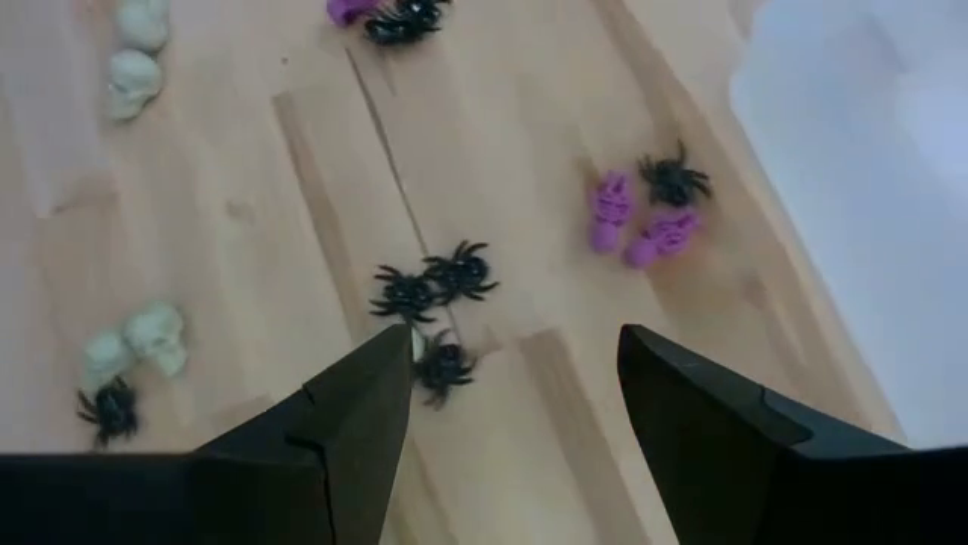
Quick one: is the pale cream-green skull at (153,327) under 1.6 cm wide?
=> no
